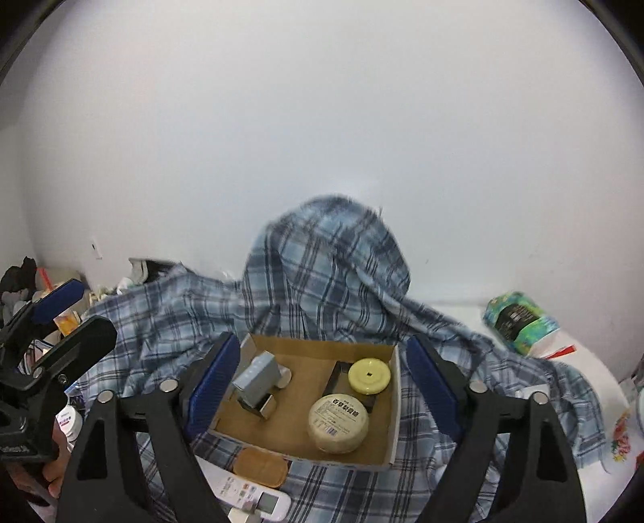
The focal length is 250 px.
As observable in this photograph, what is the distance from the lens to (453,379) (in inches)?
2.79

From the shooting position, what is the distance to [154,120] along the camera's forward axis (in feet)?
1.34

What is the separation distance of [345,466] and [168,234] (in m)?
0.62

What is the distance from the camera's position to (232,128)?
396 mm

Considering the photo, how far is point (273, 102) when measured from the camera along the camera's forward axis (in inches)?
14.20

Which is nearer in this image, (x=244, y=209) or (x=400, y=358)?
(x=400, y=358)

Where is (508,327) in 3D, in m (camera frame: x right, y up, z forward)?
(0.322, -0.101, 0.327)

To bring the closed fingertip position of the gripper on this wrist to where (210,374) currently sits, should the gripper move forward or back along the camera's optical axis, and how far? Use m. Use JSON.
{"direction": "back", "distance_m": 0.051}

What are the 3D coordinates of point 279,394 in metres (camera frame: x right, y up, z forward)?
(-0.060, -0.184, 0.324)

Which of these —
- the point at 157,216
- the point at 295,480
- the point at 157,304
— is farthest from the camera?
the point at 157,216

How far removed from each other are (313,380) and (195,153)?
0.49 meters

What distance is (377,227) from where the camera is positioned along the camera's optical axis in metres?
0.33

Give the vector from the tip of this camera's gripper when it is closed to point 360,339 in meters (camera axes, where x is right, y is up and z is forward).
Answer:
(0.058, -0.070, 0.230)

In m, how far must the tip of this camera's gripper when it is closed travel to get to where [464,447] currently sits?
0.09

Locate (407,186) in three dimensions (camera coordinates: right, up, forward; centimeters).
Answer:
(14.8, 14.0, 38.8)

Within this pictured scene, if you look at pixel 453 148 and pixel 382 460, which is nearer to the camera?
pixel 382 460

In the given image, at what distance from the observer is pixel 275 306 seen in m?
0.36

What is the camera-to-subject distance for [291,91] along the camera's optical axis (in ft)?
1.13

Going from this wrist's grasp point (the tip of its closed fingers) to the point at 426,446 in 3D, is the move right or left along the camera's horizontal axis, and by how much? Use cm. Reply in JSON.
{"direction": "right", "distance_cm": 11.9}

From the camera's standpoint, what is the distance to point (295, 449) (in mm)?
247

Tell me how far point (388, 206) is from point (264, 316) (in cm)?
27.8

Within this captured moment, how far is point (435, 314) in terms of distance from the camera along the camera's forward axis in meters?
0.32

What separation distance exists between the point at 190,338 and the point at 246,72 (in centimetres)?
51.4

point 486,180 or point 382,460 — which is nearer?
point 382,460

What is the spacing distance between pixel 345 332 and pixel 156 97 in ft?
2.15

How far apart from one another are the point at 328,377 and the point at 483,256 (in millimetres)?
364

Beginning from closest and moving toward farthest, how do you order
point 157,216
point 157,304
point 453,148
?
point 453,148 → point 157,304 → point 157,216
